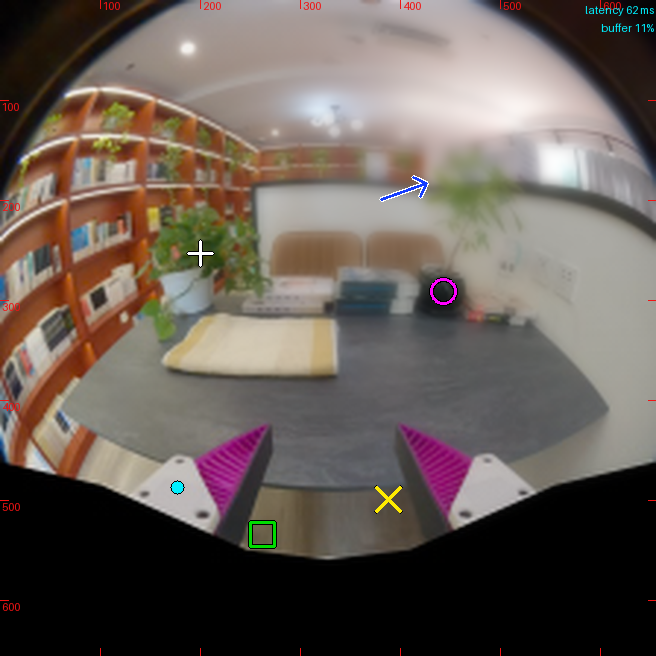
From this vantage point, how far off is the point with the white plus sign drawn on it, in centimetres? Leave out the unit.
57.9
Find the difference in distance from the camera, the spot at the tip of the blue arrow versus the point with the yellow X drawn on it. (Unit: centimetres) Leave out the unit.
321.6
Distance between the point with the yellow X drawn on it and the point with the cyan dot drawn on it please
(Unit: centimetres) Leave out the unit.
115.6
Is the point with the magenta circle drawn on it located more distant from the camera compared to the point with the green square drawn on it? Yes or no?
no
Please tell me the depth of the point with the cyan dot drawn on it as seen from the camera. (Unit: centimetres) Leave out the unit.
7.0
